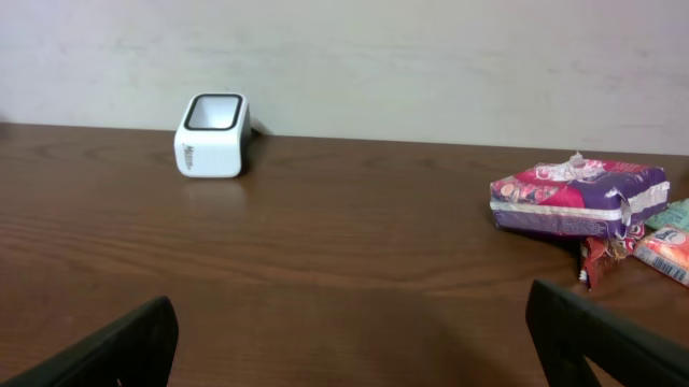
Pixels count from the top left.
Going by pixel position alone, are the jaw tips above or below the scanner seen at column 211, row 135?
below
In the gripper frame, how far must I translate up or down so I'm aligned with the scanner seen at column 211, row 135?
0.048 m down
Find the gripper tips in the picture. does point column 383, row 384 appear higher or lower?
lower
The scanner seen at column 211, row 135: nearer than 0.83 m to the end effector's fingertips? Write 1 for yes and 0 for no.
1
